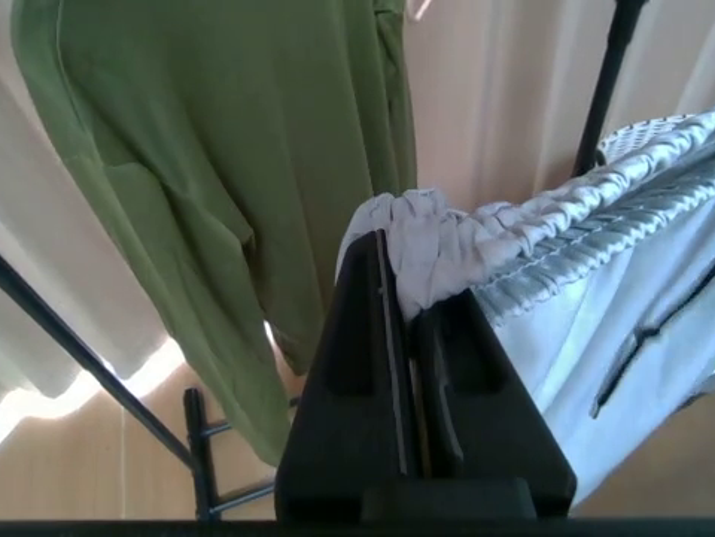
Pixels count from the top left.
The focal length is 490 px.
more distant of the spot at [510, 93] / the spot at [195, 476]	The spot at [195, 476]
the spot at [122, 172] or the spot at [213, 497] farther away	The spot at [213, 497]
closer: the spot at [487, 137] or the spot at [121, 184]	The spot at [121, 184]
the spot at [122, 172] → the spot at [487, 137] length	29.5 inches
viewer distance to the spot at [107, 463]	41.7 inches
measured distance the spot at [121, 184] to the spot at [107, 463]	38.9 inches
